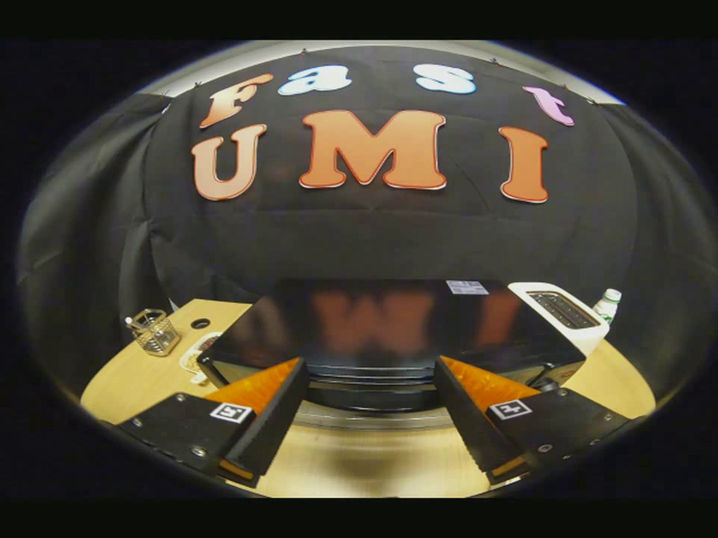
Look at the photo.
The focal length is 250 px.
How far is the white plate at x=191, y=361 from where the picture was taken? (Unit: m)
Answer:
0.425
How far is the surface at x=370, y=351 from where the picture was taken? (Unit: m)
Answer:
0.205
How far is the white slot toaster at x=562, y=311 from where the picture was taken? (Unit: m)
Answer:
0.305
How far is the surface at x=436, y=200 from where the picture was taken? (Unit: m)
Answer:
0.603
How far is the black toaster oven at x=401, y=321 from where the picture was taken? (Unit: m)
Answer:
0.253
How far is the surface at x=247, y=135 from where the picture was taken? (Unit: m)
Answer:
0.611
